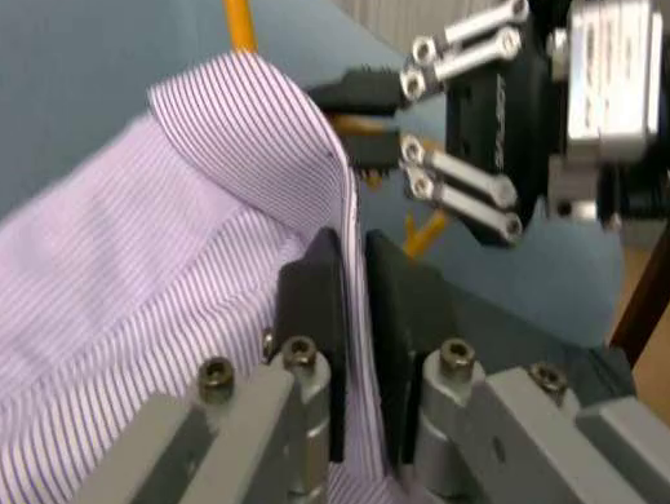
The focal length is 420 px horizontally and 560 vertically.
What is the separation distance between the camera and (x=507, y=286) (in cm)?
46.6

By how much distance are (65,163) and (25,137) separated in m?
0.048

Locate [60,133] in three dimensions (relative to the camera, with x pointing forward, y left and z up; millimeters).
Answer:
(466, 316, 102)

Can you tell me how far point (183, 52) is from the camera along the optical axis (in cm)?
58.7

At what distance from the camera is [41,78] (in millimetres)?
439

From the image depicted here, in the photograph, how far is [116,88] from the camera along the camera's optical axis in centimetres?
51.6

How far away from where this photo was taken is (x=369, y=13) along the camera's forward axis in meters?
1.023

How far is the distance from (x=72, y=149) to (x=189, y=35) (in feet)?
0.656

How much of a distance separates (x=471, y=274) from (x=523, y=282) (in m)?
0.061

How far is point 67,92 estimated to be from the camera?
46.6cm

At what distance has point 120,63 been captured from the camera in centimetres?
51.4

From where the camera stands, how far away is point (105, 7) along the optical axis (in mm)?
487

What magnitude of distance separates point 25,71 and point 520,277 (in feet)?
1.797

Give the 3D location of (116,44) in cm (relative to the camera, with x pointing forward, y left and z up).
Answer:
(50.7, 27.1, 19.2)
